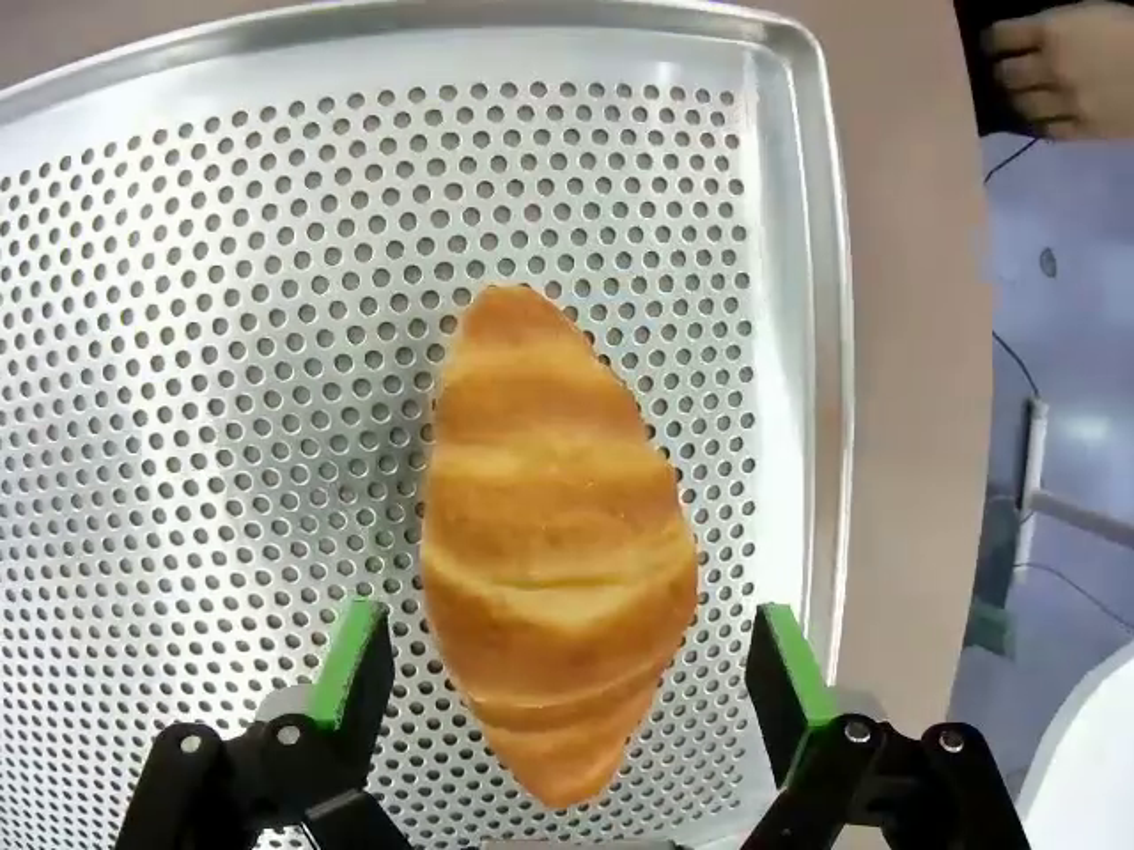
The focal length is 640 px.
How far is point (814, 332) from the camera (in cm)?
18.4
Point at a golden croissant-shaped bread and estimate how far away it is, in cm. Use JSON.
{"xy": [560, 556], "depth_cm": 13.2}
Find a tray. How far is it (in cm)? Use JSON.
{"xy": [257, 211], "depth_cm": 14.5}
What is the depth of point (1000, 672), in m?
1.505
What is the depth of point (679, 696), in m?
0.200
